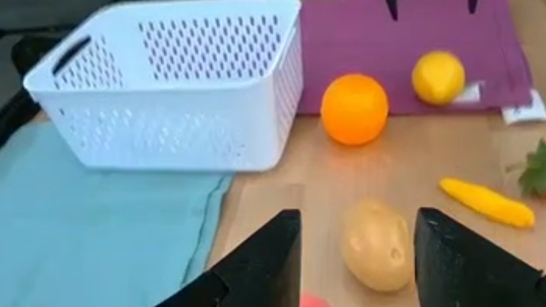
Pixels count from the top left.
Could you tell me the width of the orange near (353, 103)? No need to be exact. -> Something like 5 centimetres.
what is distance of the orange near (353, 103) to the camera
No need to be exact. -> About 38 centimetres from the camera.
